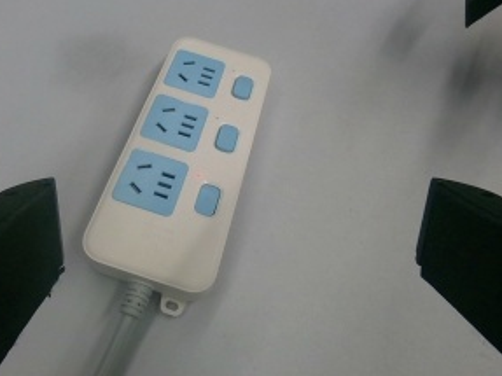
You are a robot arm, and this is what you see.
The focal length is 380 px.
Test: the power strip width greater than 3.6 centimetres? Write 1 for yes and 0 for no.

1

